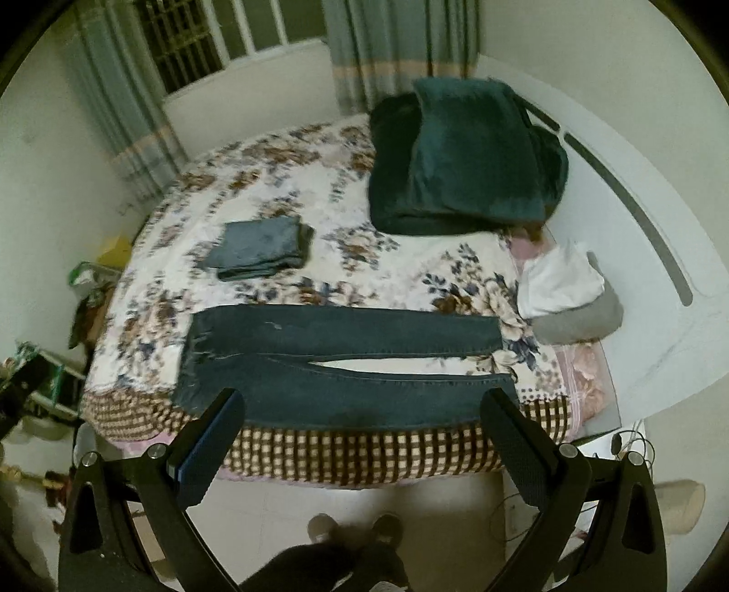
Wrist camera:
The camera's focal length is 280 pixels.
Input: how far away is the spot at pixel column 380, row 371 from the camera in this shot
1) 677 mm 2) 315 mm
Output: 1
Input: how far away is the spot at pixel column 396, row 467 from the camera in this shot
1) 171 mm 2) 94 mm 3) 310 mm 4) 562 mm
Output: 4
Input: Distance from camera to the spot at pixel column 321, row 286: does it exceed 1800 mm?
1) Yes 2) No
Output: 2
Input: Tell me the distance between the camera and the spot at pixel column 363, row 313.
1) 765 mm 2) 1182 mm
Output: 1
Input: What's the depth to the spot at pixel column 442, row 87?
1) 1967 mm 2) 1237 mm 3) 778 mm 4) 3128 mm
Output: 3
